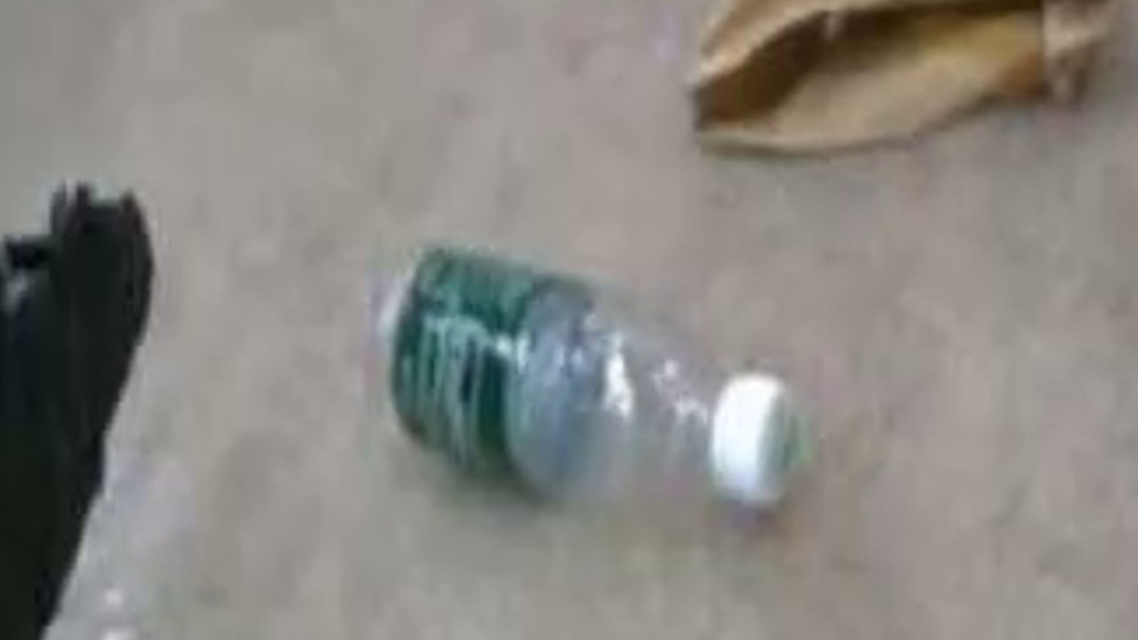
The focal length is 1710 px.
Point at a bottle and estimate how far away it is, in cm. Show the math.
Location: (551, 389)
Edge pixels: (379, 319), (790, 478)
Size in pixels = √((790 − 379)² + (478 − 319)²) = 441 px
Real size ≈ 16.0 cm
Depth = focal length × real size ÷ size in pixels = 1710 × 16.0 ÷ 441 = 62.0 cm
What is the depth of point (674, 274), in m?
0.693
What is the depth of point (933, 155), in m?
0.695
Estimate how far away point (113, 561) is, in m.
0.679
